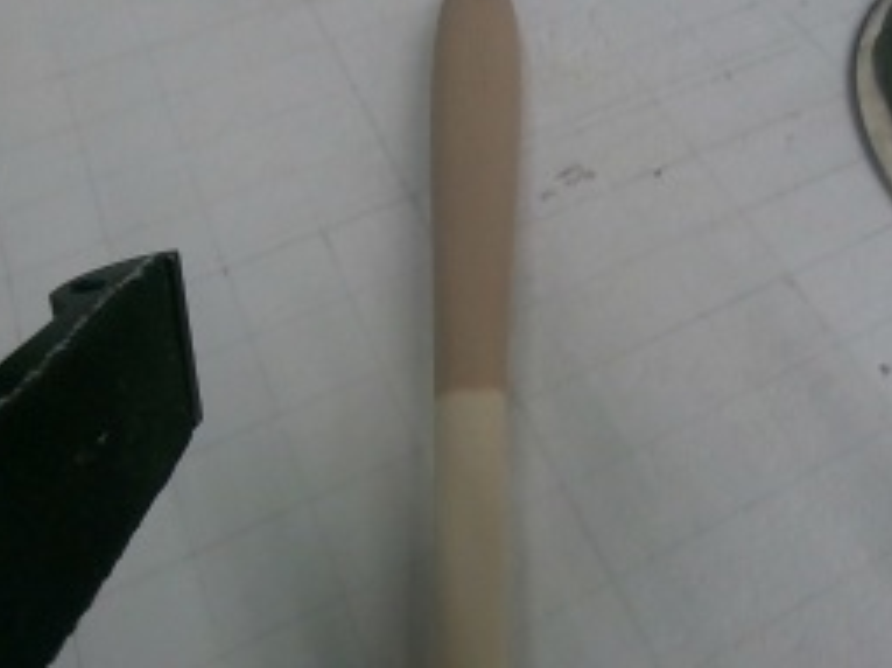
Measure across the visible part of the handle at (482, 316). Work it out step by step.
True span ≈ 1.6 cm
Edge pixels: (435, 316), (512, 316)
Span in pixels = 512 - 435 = 77 px
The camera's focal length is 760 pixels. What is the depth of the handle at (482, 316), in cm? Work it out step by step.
Depth = focal length × true span / span in pixels = 760 × 1.6 / 77 = 15.8 cm
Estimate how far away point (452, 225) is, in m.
0.17
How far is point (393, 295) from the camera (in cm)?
17.6
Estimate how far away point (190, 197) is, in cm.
19.0
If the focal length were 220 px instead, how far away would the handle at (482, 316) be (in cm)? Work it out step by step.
Depth = focal length × true span / span in pixels = 220 × 1.6 / 77 = 4.6 cm
